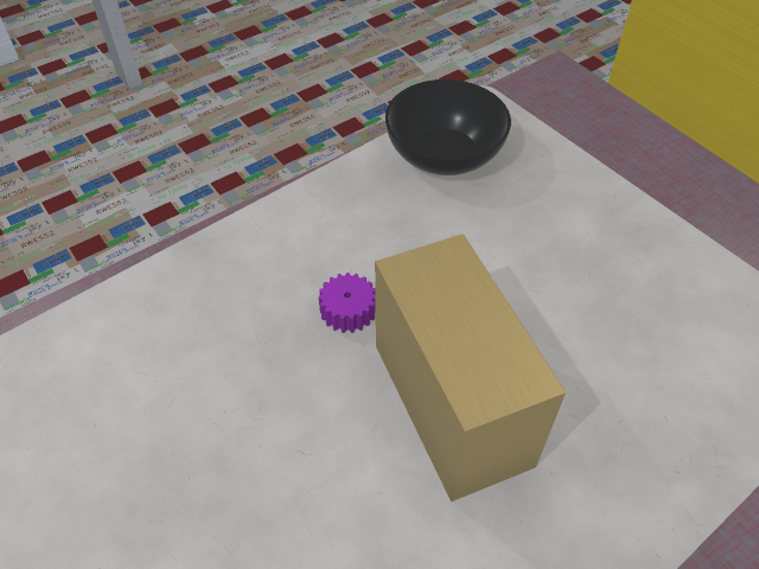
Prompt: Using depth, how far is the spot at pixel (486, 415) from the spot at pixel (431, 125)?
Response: ~0.376m.

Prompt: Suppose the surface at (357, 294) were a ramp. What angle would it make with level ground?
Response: ~1°.

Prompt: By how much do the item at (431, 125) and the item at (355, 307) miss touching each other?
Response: ~0.126m.

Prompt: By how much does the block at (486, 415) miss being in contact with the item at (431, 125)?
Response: ~0.138m.

